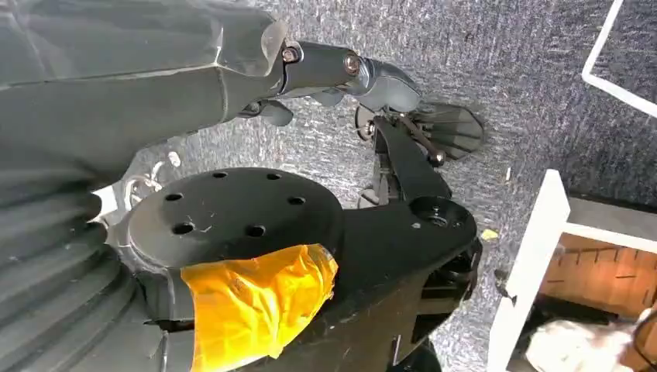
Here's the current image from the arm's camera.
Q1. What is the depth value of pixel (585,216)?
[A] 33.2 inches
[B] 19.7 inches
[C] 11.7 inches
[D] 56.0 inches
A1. B

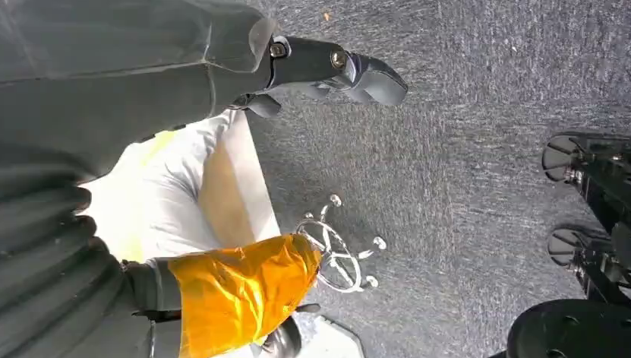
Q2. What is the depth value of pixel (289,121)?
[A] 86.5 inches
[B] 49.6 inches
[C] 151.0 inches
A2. B

